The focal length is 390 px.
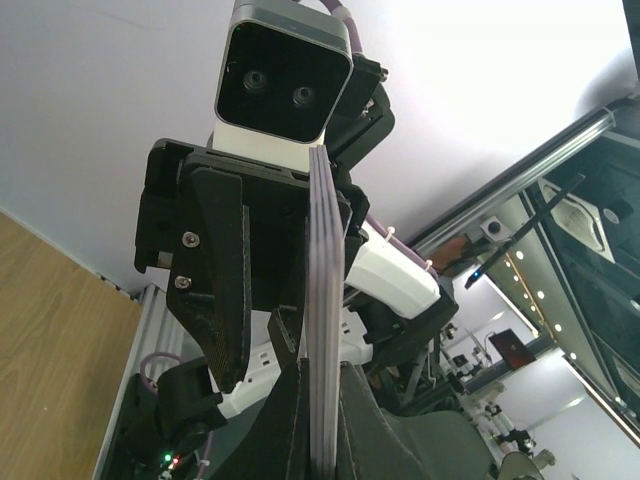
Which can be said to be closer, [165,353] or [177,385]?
[177,385]

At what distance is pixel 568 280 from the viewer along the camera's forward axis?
3.628 meters

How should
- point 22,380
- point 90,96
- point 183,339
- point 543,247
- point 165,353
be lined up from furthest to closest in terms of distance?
point 543,247
point 183,339
point 165,353
point 90,96
point 22,380

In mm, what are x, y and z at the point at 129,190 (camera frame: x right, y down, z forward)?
(-309, -88, 637)

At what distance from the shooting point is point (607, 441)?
10.443ft

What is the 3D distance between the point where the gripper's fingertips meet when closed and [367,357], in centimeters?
39.5

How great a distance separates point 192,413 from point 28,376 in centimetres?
19.7

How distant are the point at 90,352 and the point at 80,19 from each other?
44.3 centimetres

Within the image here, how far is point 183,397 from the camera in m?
0.440

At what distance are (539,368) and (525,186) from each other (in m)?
3.388

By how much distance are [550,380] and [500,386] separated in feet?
1.909

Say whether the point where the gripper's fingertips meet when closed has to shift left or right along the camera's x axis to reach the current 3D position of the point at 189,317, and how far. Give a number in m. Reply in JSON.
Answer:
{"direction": "left", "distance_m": 0.051}

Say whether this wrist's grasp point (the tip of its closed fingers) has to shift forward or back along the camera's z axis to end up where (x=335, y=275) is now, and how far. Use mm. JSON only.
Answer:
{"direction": "back", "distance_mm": 40}

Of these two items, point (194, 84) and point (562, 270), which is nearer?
point (194, 84)

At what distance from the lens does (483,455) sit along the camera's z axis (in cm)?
153.2

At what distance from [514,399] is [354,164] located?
3910 millimetres

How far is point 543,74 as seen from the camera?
2.142ft

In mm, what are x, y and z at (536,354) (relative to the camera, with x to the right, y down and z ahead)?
(1943, 983, 3467)

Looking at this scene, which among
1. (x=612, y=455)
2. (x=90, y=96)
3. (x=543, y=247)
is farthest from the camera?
(x=543, y=247)

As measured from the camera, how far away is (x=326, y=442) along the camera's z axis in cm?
6.1

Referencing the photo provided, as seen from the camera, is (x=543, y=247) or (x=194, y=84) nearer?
(x=194, y=84)

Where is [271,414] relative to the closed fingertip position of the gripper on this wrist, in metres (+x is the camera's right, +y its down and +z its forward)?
(-0.009, -0.005, -0.028)

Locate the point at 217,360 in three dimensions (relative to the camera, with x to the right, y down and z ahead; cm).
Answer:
(-3.1, 3.5, 11.9)

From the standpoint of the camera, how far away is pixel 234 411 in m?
0.443

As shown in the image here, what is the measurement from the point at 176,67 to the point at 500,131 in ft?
1.810

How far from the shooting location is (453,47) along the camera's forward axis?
0.601 m

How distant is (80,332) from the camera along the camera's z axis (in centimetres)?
54.0
